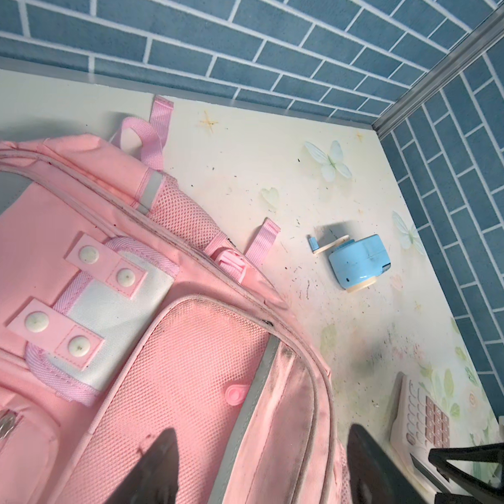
Operator: Suppose a bug flipped the camera feed horizontally. Would the blue pencil sharpener at 360,259 then show up to the left or right of the pink strap at 261,244?
Robot: left
Operator: If the camera were centred on the pink strap at 261,244 and should pan to centre the blue pencil sharpener at 360,259, which pan direction would be an error, right or left?
Robot: left
Operator: Left or right: which direction should I push the bag at 77,322 to widen its gap from the photo's centre line?
Robot: left
